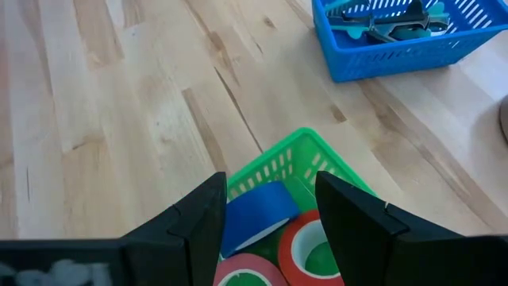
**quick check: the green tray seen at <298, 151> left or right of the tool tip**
Right.

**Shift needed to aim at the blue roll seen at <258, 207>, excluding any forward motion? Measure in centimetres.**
1 cm left; 4 cm down.

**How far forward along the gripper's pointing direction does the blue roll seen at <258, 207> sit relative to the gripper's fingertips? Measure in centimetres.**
4 cm.

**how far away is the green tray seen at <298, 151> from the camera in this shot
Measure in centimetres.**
19 cm.

